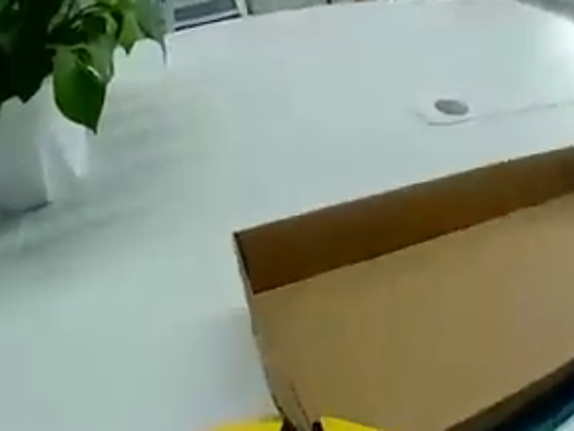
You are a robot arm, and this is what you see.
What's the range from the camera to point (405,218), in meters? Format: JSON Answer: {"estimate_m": 0.271}
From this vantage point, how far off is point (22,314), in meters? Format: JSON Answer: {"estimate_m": 0.286}
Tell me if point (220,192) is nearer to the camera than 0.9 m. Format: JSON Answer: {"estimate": true}
